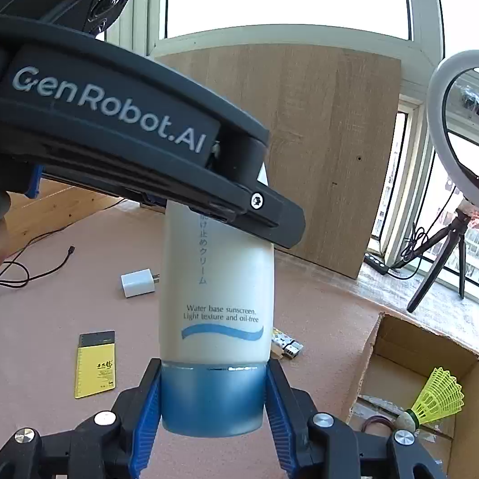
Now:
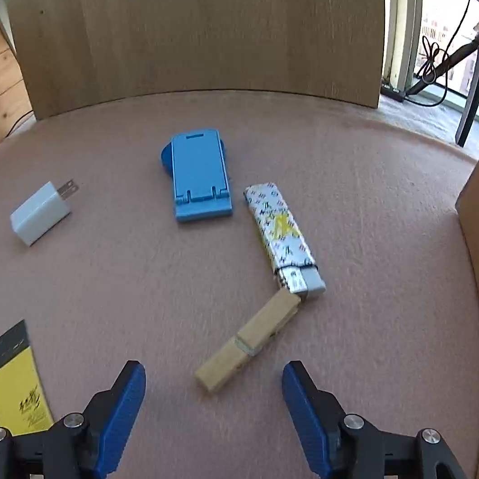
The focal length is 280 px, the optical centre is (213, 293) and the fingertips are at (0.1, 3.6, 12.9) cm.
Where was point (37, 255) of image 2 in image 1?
[130, 304]
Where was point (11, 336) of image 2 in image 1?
[103, 335]
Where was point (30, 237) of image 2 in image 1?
[129, 293]
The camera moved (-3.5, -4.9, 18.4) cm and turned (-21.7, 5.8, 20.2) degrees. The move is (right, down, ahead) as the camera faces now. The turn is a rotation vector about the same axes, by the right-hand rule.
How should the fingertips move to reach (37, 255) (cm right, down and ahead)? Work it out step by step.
Match in image 1: (130, 304)
Lens distortion: too large to triangulate
Estimated depth ≈ 18.6 cm
Right of the camera ≈ -13.7 cm
Down from the camera ≈ -2.9 cm
Offset = (right, down, depth) - fingertips = (-13.7, -2.9, 18.6) - (0.1, 3.6, 12.9) = (-13.8, -6.5, 5.7) cm
Between the fingers? no
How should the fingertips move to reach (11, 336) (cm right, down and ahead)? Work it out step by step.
Match in image 1: (103, 335)
Lens distortion: significant, but it mostly cancels in the depth
Without the rotation = (103, 335) rotated by (21.7, -5.8, -20.2) degrees = (74, 272)
Parallax in y = 272 - 336 = -64 px
Pixels from centre = 272 - 293 = -21 px
Depth = (focal length · move down - pixels from centre · move ahead) / parallax = (280 · (-4.9) - (-21) · 18.4) / (-64) = (-1372 - (-386.4)) / (-64) = -985.6 / (-64) = 15.4 cm
Right of the camera ≈ -13.9 cm
Down from the camera ≈ 3.0 cm
Offset = (right, down, depth) - fingertips = (-13.9, 3.0, 15.4) - (0.1, 3.6, 12.9) = (-14.0, -0.6, 2.5) cm
Between the fingers? no
